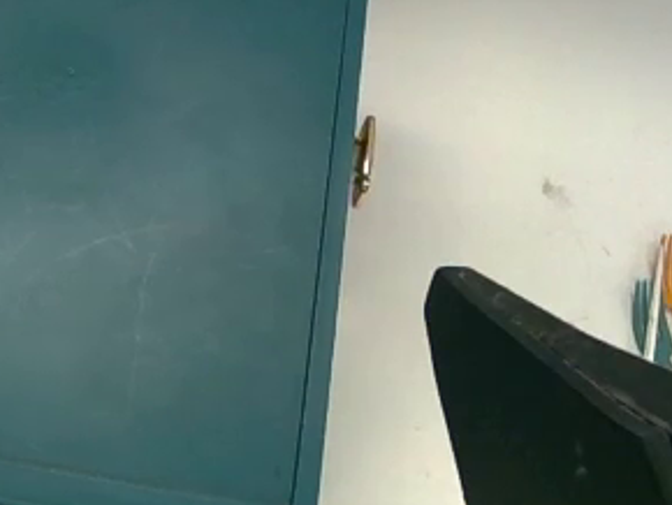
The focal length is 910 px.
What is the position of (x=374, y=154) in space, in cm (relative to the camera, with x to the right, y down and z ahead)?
(2.4, -6.6, 61.2)

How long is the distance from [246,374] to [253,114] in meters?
0.101

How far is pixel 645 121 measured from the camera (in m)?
0.662

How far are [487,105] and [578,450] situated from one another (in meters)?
0.563

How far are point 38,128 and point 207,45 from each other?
75 millimetres

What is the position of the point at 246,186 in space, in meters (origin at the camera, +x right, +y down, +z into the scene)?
(-0.034, -0.025, 0.336)

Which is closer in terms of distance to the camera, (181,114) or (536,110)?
(181,114)

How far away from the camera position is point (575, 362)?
10.4cm

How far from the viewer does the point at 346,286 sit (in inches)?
22.71

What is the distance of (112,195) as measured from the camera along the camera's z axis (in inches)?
12.73

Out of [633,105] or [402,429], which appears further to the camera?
[633,105]

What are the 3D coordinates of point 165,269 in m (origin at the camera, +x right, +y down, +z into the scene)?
(-0.061, 0.006, 0.318)

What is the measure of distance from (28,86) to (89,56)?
27 mm

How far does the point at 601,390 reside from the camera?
0.317ft

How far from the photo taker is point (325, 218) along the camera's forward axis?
0.337 meters

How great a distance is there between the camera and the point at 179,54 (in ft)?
1.145

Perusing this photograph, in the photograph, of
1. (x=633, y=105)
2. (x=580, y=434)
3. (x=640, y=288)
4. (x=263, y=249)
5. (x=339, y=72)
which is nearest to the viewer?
(x=580, y=434)

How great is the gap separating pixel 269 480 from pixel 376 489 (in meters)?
0.249

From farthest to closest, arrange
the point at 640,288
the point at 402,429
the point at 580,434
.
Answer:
1. the point at 640,288
2. the point at 402,429
3. the point at 580,434

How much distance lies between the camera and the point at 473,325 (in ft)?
0.433

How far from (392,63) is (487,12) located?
0.289ft

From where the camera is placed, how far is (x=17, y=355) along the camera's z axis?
11.70 inches

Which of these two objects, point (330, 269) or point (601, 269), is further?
point (601, 269)
